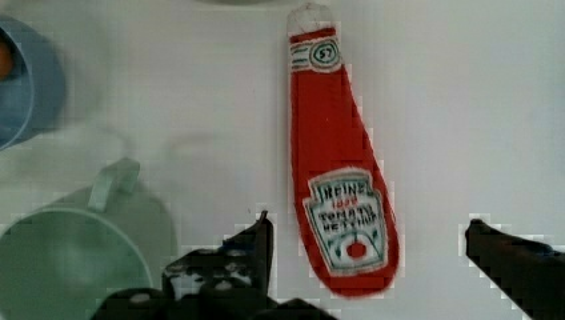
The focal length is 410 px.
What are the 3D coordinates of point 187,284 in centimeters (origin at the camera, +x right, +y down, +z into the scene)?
(-2.6, 3.3, 10.5)

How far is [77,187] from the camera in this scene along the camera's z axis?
32.7 cm

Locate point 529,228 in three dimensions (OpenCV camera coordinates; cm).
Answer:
(19.0, 5.8, 32.5)

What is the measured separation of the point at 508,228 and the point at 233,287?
11.50 inches

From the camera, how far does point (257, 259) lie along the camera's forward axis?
0.12 meters

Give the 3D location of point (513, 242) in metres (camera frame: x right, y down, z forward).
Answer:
(0.077, 0.029, 0.141)

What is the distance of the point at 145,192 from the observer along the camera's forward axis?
12.96 inches

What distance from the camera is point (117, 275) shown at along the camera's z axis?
0.32 metres

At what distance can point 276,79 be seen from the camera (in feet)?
1.13

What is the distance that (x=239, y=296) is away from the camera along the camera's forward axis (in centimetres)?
9.8

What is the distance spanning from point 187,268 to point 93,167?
25.3 cm

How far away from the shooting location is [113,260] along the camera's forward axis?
12.71 inches

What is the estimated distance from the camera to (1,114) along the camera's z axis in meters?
0.32

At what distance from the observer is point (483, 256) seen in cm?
15.0

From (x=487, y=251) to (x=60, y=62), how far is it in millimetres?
338

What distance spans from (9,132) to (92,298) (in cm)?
14.2

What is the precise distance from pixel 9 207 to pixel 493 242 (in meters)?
0.34
